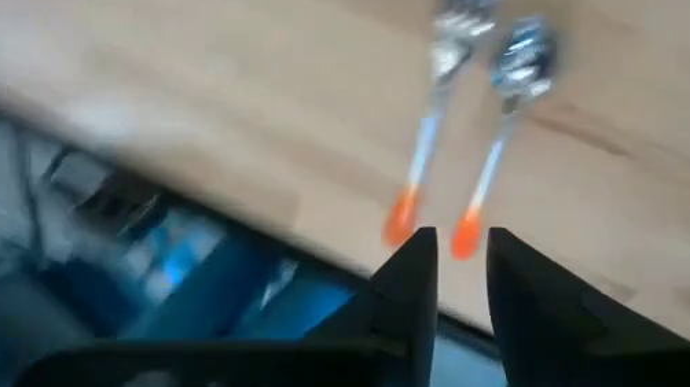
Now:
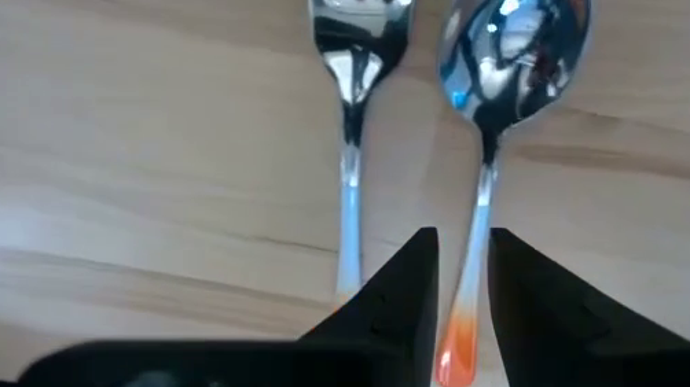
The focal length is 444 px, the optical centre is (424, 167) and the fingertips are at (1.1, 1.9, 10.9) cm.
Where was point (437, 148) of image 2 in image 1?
[482, 107]
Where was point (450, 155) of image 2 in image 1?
[487, 112]
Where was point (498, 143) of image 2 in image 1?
[513, 110]
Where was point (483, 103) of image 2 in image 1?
[507, 85]
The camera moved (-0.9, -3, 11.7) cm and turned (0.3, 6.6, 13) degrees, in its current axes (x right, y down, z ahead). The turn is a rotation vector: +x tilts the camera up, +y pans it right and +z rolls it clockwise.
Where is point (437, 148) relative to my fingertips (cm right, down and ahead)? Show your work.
In image 1: (482, 107)
Lens distortion: small
Corrected for the turn = (482, 107) rotated by (-0.3, -6.6, -13) degrees = (416, 104)
Parallax in y = 104 − 148 = -44 px
Pixels from centre = 104 − 167 = -63 px
Depth = (focal length × move down − pixels from centre × move ahead) / parallax = (444 × (-3) − (-63) × 11.7) / (-44) = (-1332 − (-737.1)) / (-44) = -594.9 / (-44) = 13.5 cm
Right of the camera = (x − centre x) × depth / focal length = (437 − 424) × 13.5 / 444 = 0.4 cm
Down from the camera = (y − centre y) × depth / focal length = (148 − 167) × 13.5 / 444 = -0.6 cm
Offset = (right, down, depth) − fingertips = (0.4, -0.6, 13.5) − (1.1, 1.9, 10.9) = (-0.7, -2.5, 2.6) cm
Between the fingers? no
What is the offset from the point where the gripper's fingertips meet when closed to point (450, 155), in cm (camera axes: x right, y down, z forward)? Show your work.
In image 1: (487, 112)
Lens distortion: small
Corrected for the turn = (487, 112) rotated by (-0.3, -6.6, -13) degrees = (422, 108)
Parallax in y = 108 − 155 = -47 px
Pixels from centre = 108 − 167 = -59 px
Depth = (focal length × move down − pixels from centre × move ahead) / parallax = (444 × (-3) − (-59) × 11.7) / (-47) = (-1332 − (-690.3)) / (-47) = -641.7 / (-47) = 13.7 cm
Right of the camera = (x − centre x) × depth / focal length = (450 − 424) × 13.7 / 444 = 0.8 cm
Down from the camera = (y − centre y) × depth / focal length = (155 − 167) × 13.7 / 444 = -0.4 cm
Offset = (right, down, depth) − fingertips = (0.8, -0.4, 13.7) − (1.1, 1.9, 10.9) = (-0.3, -2.3, 2.8) cm
Between the fingers? no
